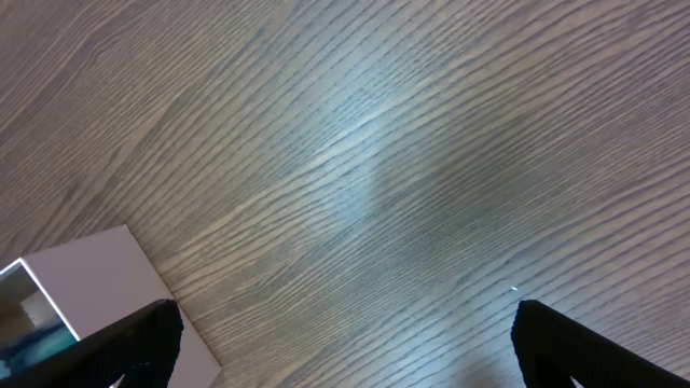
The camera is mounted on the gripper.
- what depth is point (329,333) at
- Estimated at 34.6 cm.
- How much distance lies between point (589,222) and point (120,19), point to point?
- My estimate is 46.4 cm.
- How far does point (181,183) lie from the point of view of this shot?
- Approximately 35.0 cm.
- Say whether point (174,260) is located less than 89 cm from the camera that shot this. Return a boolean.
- true
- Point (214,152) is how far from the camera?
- Estimated at 33.8 cm.
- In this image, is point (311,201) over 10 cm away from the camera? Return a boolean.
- true
